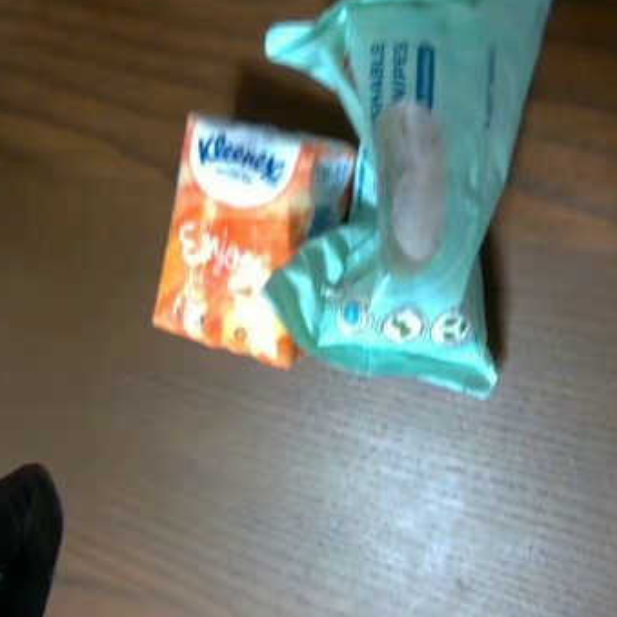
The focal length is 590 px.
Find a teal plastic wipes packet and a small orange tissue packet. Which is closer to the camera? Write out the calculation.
Teal plastic wipes packet: at (419, 48), depth ≈ 15.5 cm
Small orange tissue packet: at (264, 179), depth ≈ 17.6 cm
Compare the depths: 15.5 < 17.6
Answer: teal plastic wipes packet
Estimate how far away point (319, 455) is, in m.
0.222
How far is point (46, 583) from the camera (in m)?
0.092
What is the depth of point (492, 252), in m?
0.191
